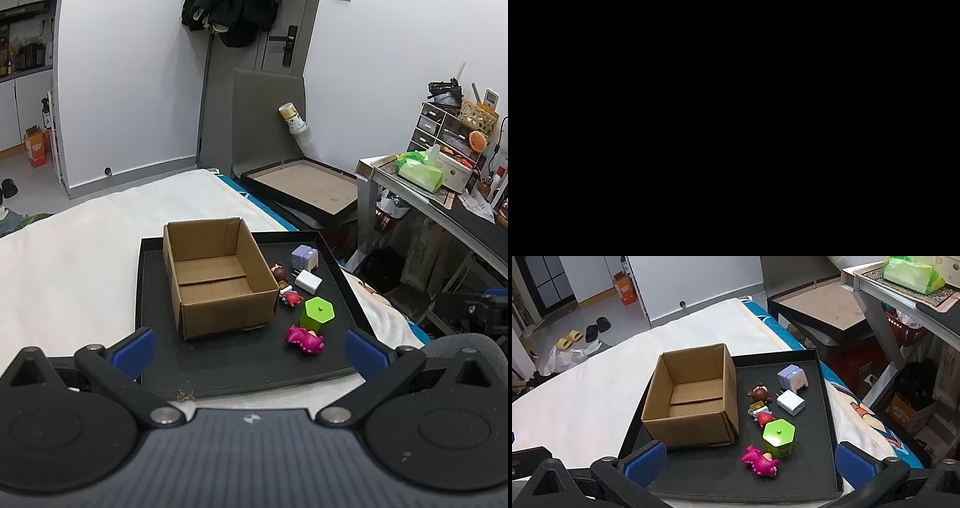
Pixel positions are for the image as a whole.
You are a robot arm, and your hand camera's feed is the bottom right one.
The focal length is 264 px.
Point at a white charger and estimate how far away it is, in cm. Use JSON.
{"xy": [790, 402], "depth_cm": 52.7}
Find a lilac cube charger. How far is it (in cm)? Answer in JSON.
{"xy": [792, 375], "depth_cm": 53.9}
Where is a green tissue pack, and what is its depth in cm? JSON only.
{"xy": [912, 269], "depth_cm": 36.9}
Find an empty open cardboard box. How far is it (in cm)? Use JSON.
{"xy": [691, 400], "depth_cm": 58.4}
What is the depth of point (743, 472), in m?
0.45
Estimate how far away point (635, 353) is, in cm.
79.4
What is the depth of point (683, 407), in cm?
57.3
